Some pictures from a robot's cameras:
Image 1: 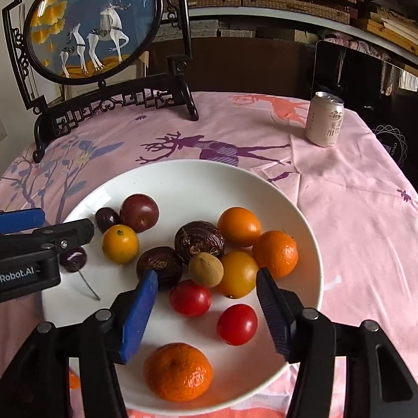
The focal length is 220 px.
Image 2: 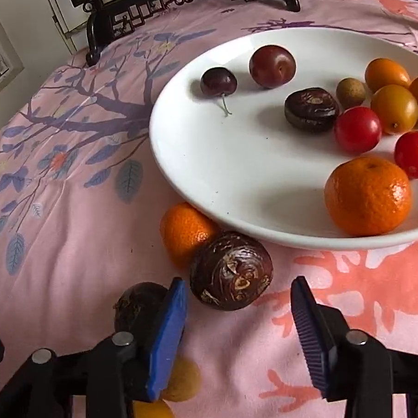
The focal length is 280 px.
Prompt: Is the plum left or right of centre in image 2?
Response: Right

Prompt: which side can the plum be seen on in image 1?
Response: Left

